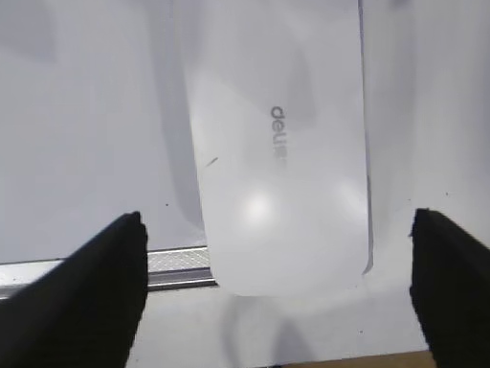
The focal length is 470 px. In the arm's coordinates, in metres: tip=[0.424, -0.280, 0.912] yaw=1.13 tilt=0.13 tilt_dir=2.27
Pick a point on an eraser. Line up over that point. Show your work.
Eraser: pixel (273, 113)
Spot straight below the gripper: (267, 168)
Error right in the picture ≈ 0.003 m
Error up in the picture ≈ 0.020 m
Picture right, in the arm's axes = (cos(yaw), sin(yaw)) = (cos(1.13), sin(1.13)) = (0.427, 0.904)
Picture up, in the arm's axes = (-sin(yaw), cos(yaw)) = (-0.904, 0.427)
Move = error right × picture right + error up × picture up = 0.003 × (0.427, 0.904) + 0.020 × (-0.904, 0.427) = (-0.017, 0.011) m
New position = tip + move = (0.424, -0.280) + (-0.017, 0.011) = (0.407, -0.269) m
Distance to move = √((-0.017)² + 0.011²) = 0.02025 m
Lined up before moving (within 0.02 m)? 0.02025 ≥ 0.02, so no
